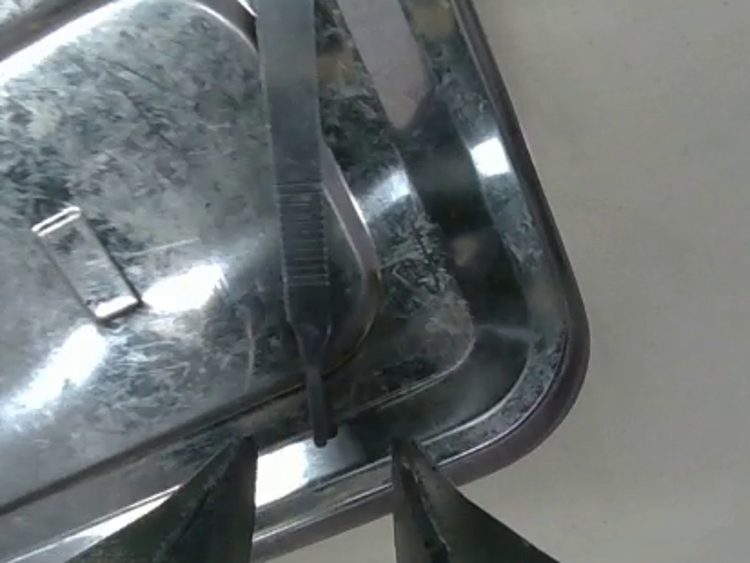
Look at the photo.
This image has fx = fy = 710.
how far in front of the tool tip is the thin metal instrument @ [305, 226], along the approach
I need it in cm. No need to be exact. 4 centimetres from the fingertips.
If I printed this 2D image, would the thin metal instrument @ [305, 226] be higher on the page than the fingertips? Yes.
